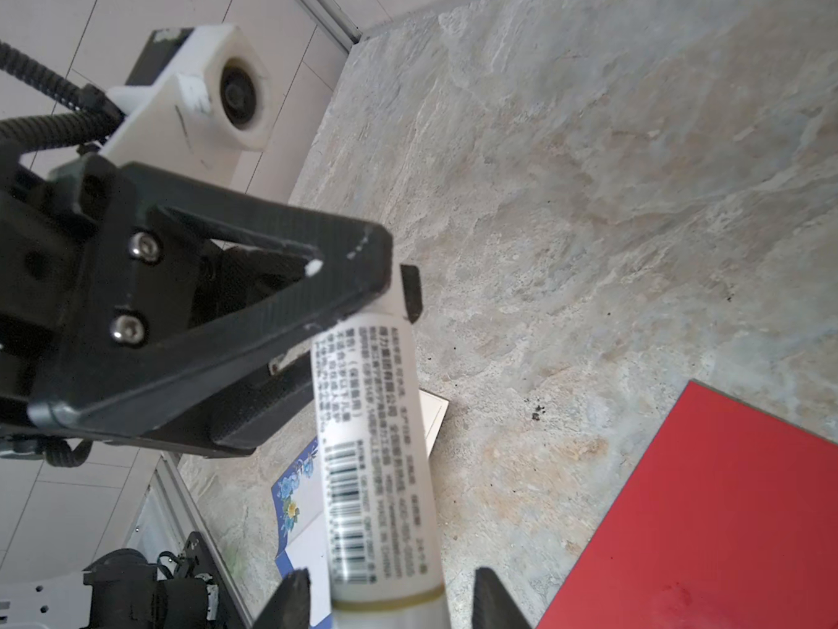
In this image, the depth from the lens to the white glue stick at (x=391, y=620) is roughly 76 mm.
